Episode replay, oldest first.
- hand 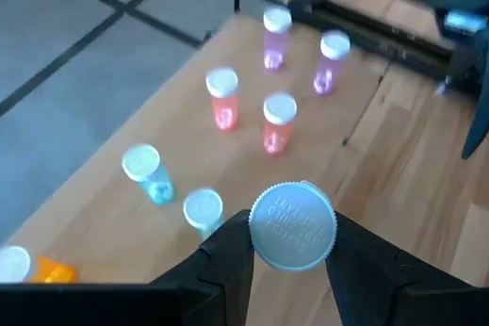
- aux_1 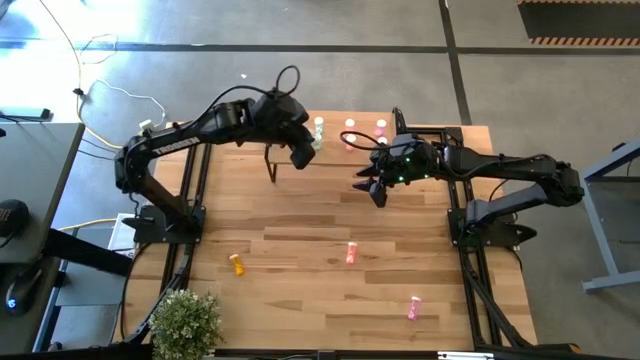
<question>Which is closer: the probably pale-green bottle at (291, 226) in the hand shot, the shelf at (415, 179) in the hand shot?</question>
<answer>probably pale-green bottle</answer>
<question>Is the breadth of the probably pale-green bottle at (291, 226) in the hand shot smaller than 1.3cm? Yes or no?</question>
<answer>no</answer>
